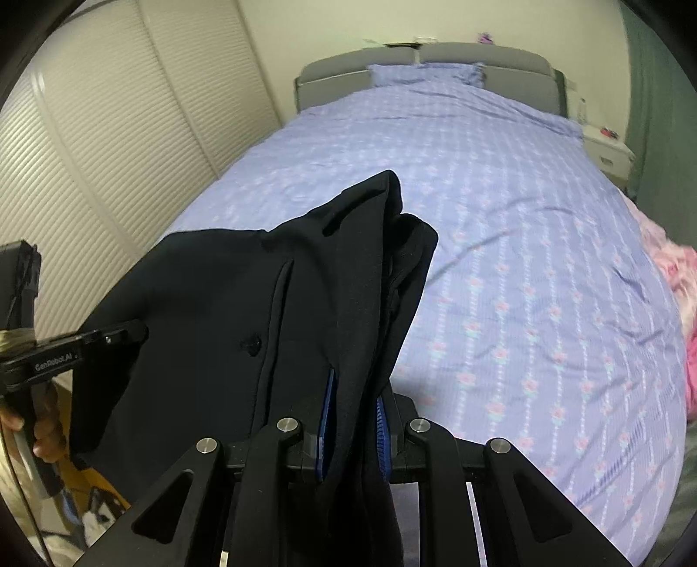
Q1. For this image, determine the depth of point (396, 117).
[A] 103.0 centimetres
[B] 38.8 centimetres
[C] 167.8 centimetres
[D] 63.2 centimetres
A1. A

Q2. Point (502, 196) to point (396, 117), how far?
[A] 78.7 centimetres
[B] 159.9 centimetres
[C] 112.2 centimetres
[D] 227.9 centimetres
A2. A

Q3. what depth is point (230, 354) at
[A] 22.8 centimetres
[B] 13.6 centimetres
A3. B

Q4. Does point (289, 123) lie farther from the camera than point (502, 196)?
[A] No
[B] Yes
A4. B

Q5. In terms of depth, which comes first from the camera: point (495, 97) or point (456, 425)?
[A] point (456, 425)
[B] point (495, 97)
A5. A

Q6. How far is point (471, 208) from me, looking through this camera?
[A] 53.8 centimetres
[B] 31.4 centimetres
[C] 92.1 centimetres
A6. A

Q7. how far between point (471, 208) and point (230, 354)
[A] 6.3 centimetres
[B] 57.5 centimetres
[C] 27.5 centimetres
[D] 13.1 centimetres
A7. B

Q8. How far is point (456, 425) away from point (289, 123)?
[A] 112.4 centimetres
[B] 176.1 centimetres
A8. B

